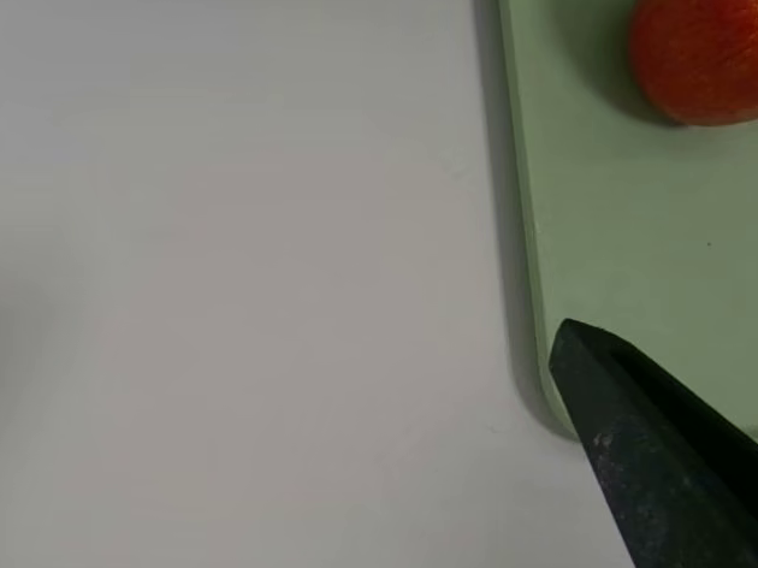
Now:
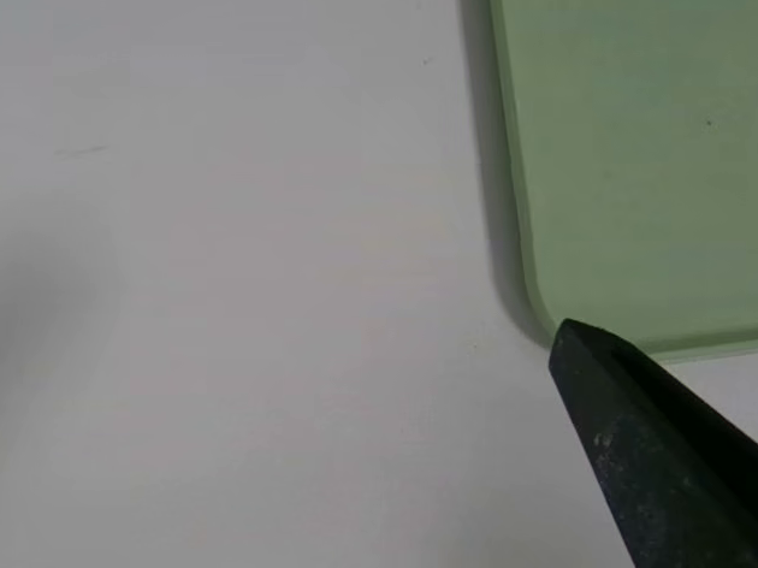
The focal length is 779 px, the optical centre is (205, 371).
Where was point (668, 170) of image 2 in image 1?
[671, 283]
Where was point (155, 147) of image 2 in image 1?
[215, 241]
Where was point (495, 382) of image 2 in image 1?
[510, 465]
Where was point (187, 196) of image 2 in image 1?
[240, 285]
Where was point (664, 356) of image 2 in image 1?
hidden
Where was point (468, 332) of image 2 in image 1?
[487, 419]
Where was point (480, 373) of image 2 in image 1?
[497, 457]
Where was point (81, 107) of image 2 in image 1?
[152, 204]
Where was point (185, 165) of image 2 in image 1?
[240, 258]
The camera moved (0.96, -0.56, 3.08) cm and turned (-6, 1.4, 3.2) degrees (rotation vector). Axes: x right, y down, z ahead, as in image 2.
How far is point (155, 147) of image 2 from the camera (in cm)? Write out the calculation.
Match in image 1: (215, 241)
Lens distortion: small
Without the rotation = (215, 241) rotated by (6, -1.4, -3.2) degrees = (186, 156)
Disparity in x = 186 - 155 = 31 px
Pixels from centre = 186 - 205 = -19 px
Depth = (focal length · move right - pixels from centre · move ahead) / disparity = (779 · 0.96 - (-19) · 3.08) / 31 = (747.84 - (-58.52)) / 31 = 806.36 / 31 = 26.0 cm
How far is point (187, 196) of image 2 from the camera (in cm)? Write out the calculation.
Match in image 1: (240, 285)
Lens distortion: small
Without the rotation = (240, 285) rotated by (6, -1.4, -3.2) degrees = (214, 200)
Disparity in x = 214 - 187 = 27 px
Pixels from centre = 214 - 205 = 9 px
Depth = (focal length · move right - pixels from centre · move ahead) / disparity = (779 · 0.96 - 9 · 3.08) / 27 = (747.84 - 27.72) / 27 = 720.12 / 27 = 26.7 cm
